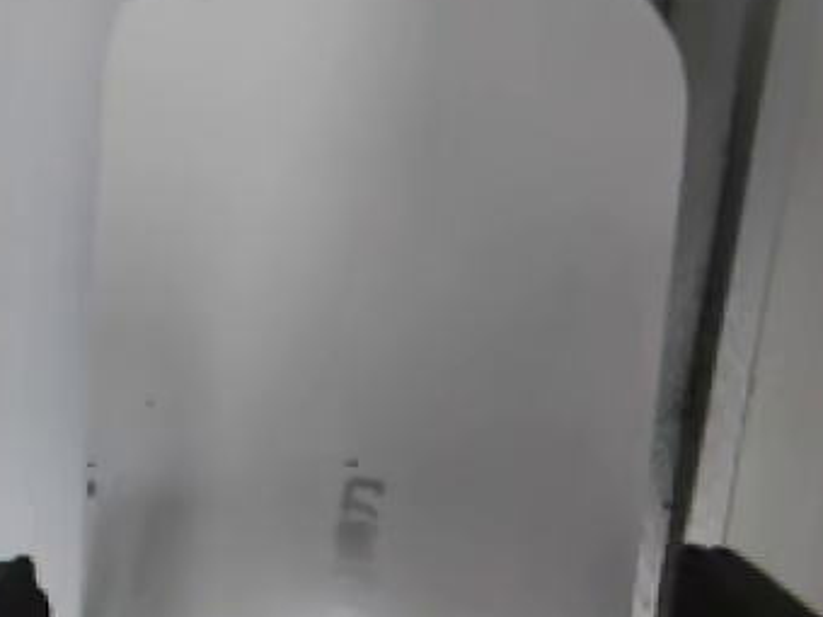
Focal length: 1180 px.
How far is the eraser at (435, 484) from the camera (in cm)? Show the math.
Physical span: about 6.3 cm
Opposite edges: (88, 466), (644, 495)
Span in pixels = sqrt((644 - 88)^2 + (495 - 466)^2) = 557 px
Distance from the camera = focal length * physical span / span in pixels = 1180 * 6.3 / 557 = 13.3 cm
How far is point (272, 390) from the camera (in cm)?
13.5
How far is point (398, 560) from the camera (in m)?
0.137
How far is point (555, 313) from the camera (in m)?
0.132
